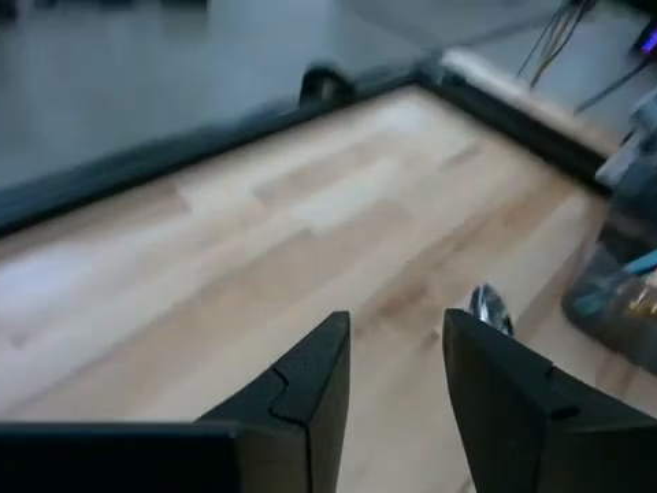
### Estimate how far from the lens the spot at pixel x=215, y=26 is.
[1] 2830 mm
[2] 1393 mm
1

### I need the depth offset of the spot at pixel x=509, y=117 relative to the spot at pixel x=2, y=359, please.
[1] 306 mm
[2] 141 mm
1

### between the spot at pixel x=559, y=254 and the spot at pixel x=574, y=71 which is further from camera
[1] the spot at pixel x=574, y=71
[2] the spot at pixel x=559, y=254
1

### depth check: the spot at pixel x=511, y=273 vs the spot at pixel x=568, y=159, which is farther
[1] the spot at pixel x=568, y=159
[2] the spot at pixel x=511, y=273
1

